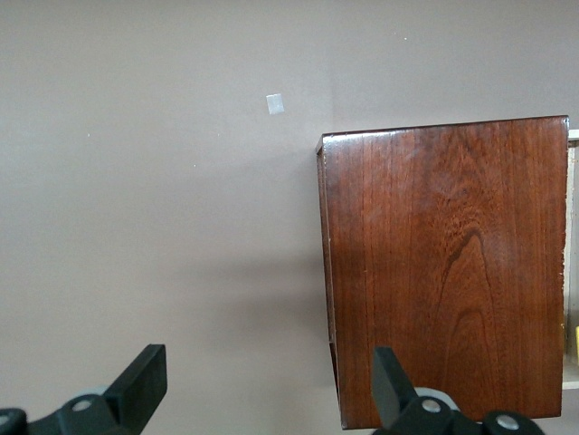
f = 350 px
Next: the spot at (396, 314) or the spot at (314, 352), which is closer to the camera? Answer in JSON.
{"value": "spot at (396, 314)"}

